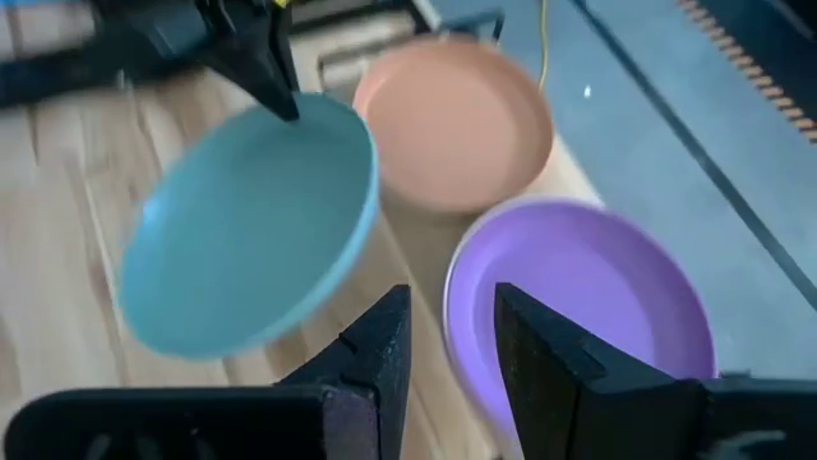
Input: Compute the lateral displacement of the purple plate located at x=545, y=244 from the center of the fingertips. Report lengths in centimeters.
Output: 9.6 to the right
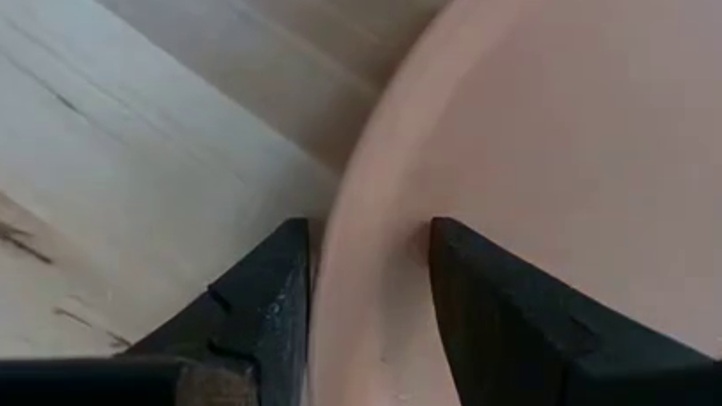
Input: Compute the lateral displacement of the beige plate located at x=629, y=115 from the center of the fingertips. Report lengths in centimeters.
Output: 4.5 to the right
